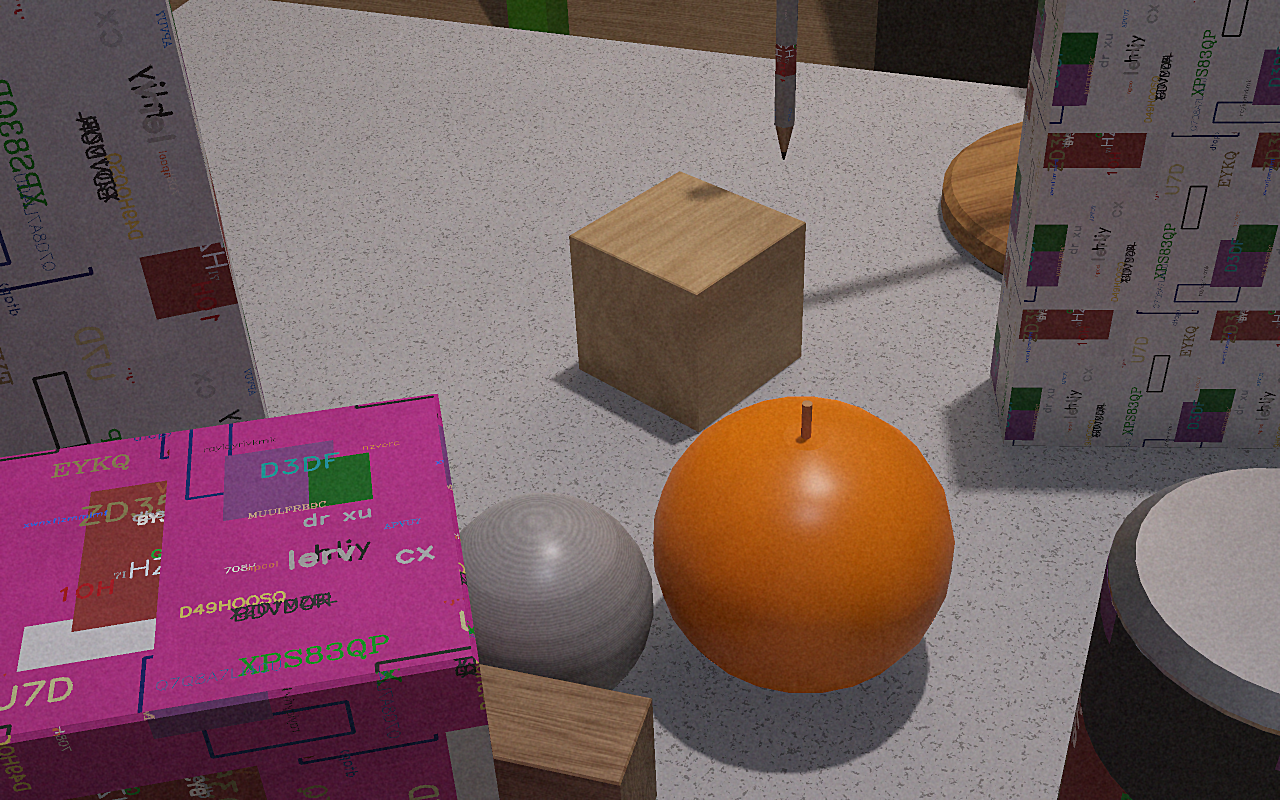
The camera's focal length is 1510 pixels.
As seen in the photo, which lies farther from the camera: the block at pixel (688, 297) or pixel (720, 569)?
The block at pixel (688, 297)
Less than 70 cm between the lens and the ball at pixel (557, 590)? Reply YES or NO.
YES
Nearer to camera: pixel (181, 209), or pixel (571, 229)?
Pixel (181, 209)
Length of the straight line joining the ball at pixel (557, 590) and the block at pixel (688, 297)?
~12.8 cm
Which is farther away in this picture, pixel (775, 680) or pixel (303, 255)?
Pixel (303, 255)
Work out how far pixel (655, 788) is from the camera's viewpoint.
~37.1 cm
